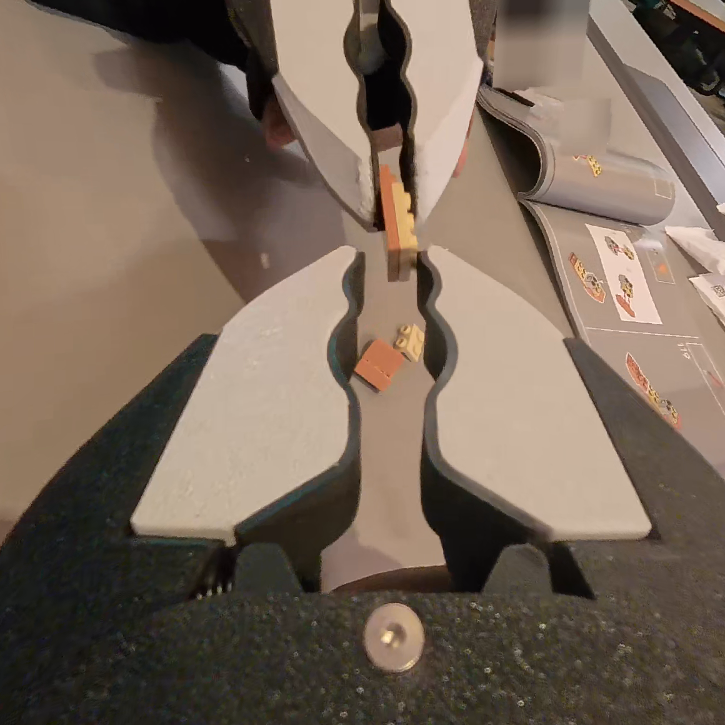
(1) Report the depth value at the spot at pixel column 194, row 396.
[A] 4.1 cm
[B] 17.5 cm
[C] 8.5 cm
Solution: [C]
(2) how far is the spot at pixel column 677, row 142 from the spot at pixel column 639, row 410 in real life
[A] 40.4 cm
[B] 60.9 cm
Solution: [B]
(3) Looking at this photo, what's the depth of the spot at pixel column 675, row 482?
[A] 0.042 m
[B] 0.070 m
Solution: [B]
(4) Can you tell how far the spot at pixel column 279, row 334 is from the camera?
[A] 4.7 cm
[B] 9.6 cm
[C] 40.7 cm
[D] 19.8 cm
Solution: [B]
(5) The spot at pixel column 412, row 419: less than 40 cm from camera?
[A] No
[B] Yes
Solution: [B]
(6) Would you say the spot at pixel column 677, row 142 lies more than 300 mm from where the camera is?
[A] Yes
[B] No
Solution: [A]
